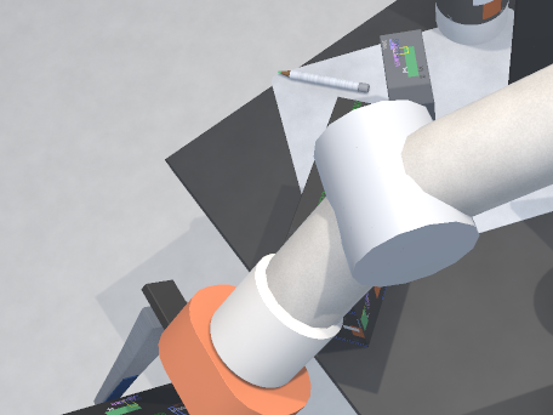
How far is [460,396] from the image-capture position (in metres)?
0.813

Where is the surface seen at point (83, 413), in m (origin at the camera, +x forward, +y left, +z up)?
(0.479, 0.106, -0.114)

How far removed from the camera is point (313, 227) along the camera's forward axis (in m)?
0.369

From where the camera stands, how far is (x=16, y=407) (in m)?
1.681

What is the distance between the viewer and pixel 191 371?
1.356 ft

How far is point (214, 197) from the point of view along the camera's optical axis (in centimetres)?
96.4

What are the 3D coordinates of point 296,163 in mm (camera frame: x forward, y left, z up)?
(961, -23, 51)

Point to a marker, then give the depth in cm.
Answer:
(326, 80), 98.9 cm

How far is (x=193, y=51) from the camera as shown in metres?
1.972

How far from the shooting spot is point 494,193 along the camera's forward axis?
0.324 metres

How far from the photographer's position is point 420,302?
861 millimetres
